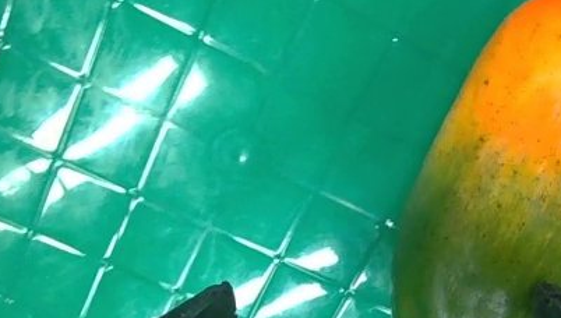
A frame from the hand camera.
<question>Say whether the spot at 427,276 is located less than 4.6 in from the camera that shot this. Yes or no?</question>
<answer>No</answer>
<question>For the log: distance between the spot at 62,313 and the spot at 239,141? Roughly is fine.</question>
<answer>Just about 3 in.</answer>
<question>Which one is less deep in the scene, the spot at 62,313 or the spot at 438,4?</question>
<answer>The spot at 438,4, it seems.</answer>
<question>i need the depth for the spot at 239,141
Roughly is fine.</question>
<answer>Roughly 8 in.</answer>
